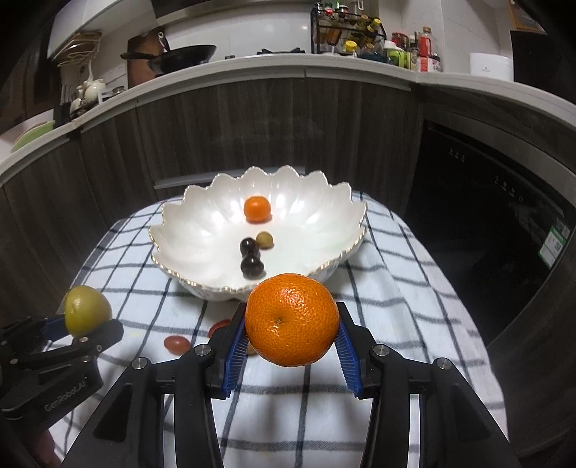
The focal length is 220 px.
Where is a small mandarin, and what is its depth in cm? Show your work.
Position in the image: (256, 207)
Opposite edges: (243, 209), (270, 209)
Size in pixels = 270 - 243 = 27 px
Actual size: about 4.4 cm
Depth = focal length * actual size / size in pixels = 220 * 4.4 / 27 = 35.9 cm
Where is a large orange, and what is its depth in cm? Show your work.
Position in the image: (292, 317)
Opposite edges: (245, 320), (339, 320)
Size in pixels = 339 - 245 = 94 px
Actual size: about 4.2 cm
Depth = focal length * actual size / size in pixels = 220 * 4.2 / 94 = 9.8 cm
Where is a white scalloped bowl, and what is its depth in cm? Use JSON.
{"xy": [315, 226], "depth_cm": 33.7}
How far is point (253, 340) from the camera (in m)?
0.092
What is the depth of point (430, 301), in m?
0.216
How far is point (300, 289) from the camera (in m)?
0.097
